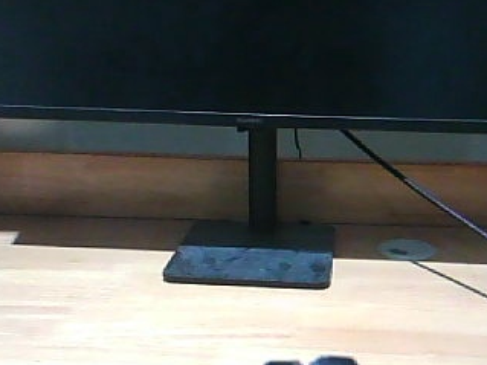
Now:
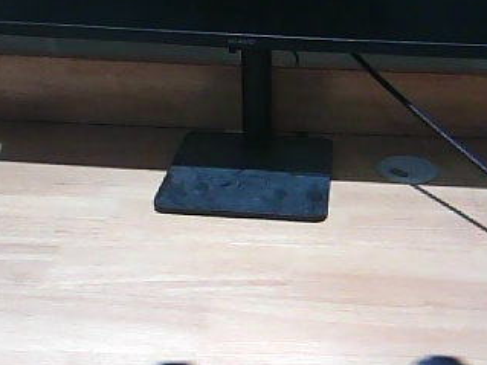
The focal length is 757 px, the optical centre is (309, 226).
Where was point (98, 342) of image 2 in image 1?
out of view
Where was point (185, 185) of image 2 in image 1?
[193, 260]
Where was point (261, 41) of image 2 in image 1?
[268, 121]
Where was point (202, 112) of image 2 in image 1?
[210, 203]
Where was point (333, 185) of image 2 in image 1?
[336, 262]
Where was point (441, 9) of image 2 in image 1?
[431, 89]
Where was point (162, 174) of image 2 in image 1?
[171, 253]
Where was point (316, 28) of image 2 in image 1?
[318, 108]
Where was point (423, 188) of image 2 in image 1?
[422, 264]
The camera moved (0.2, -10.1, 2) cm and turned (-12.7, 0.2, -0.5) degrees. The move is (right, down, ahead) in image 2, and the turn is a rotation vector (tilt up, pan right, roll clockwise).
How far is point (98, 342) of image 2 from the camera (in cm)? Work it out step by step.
In image 1: out of view, so can't triangulate
Estimated depth ≈ 57.8 cm
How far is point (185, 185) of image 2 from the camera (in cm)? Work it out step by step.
In image 1: (193, 260)
Lens distortion: small
Corrected for the turn = (193, 260) rotated by (12.7, -0.2, 0.5) degrees = (189, 90)
Disparity in y = 90 - 185 = -95 px
Pixels from centre = 90 - 226 = -136 px
Depth = (focal length × move down - pixels from centre × move ahead) / disparity = (757 × (-10.1) - (-136) × 2) / (-95) = (-7645.7 - (-272)) / (-95) = -7373.7 / (-95) = 77.6 cm
